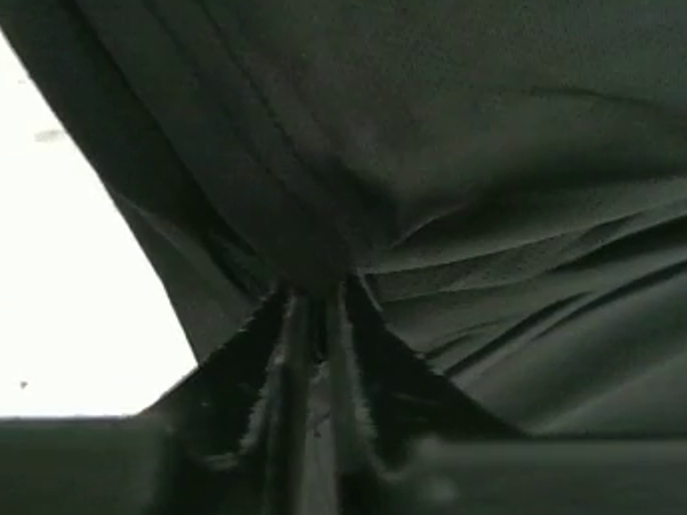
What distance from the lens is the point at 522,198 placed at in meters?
0.145

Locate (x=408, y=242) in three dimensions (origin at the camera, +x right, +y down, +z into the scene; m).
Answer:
(0.012, -0.003, 0.148)

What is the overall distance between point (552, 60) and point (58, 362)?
0.115 m

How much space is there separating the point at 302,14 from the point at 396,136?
0.092ft

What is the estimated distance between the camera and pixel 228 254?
0.472ft

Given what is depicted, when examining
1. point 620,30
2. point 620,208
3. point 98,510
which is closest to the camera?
point 98,510

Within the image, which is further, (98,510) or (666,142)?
(666,142)

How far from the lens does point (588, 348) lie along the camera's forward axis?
0.187m

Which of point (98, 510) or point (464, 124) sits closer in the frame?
point (98, 510)

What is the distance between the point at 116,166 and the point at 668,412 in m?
0.163

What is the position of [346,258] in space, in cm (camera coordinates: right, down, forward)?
(0.0, 0.0, 14.6)

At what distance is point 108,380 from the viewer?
171 millimetres

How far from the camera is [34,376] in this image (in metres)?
0.166

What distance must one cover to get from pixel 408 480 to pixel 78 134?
0.338 feet

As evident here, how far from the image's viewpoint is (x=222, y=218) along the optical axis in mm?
138

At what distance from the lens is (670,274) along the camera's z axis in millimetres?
172

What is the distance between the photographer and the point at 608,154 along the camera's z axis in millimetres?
142

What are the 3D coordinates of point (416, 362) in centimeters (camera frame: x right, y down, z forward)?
(0.9, 1.3, 10.0)

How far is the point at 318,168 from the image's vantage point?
0.448 feet

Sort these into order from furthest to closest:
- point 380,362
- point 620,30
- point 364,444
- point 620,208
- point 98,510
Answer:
point 620,208
point 620,30
point 380,362
point 364,444
point 98,510

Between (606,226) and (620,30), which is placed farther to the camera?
(606,226)

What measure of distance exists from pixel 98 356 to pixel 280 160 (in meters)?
0.064

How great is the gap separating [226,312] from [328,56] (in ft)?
0.194
